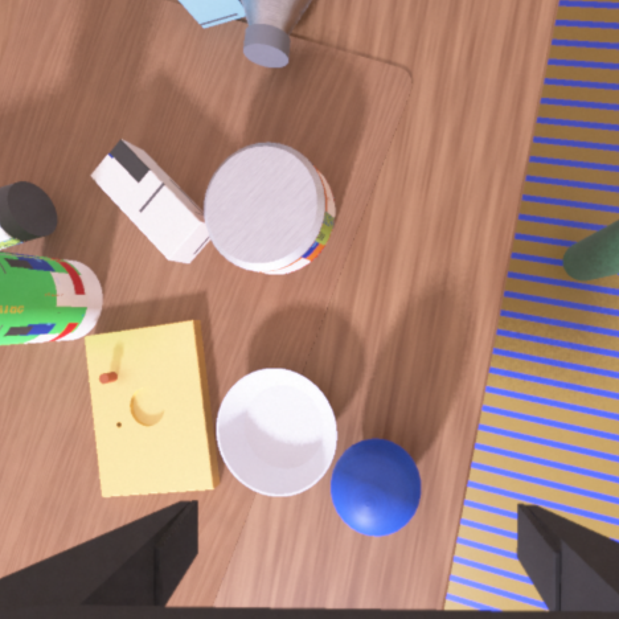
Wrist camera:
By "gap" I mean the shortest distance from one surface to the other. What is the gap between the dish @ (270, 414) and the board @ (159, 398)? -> 1.8 cm
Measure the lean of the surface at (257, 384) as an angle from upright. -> 40 degrees
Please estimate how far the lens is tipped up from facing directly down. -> 17 degrees
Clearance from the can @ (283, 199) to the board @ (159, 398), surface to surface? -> 5.6 cm
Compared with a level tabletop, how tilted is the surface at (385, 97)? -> 0 degrees
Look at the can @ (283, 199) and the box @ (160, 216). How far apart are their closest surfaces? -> 0.5 cm
